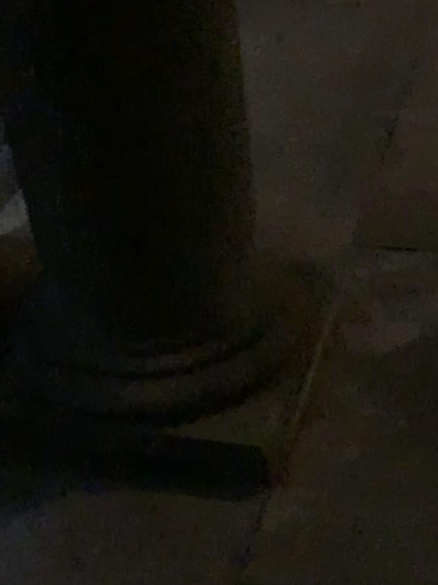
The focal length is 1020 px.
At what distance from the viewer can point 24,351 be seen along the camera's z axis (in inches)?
78.6

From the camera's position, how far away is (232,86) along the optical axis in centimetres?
168

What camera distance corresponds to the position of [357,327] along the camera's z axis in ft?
7.10

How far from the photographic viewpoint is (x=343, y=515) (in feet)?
5.73

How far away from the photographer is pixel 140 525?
5.88ft

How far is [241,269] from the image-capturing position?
186 cm

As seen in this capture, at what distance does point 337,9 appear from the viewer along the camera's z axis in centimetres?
368

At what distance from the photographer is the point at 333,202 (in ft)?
8.50
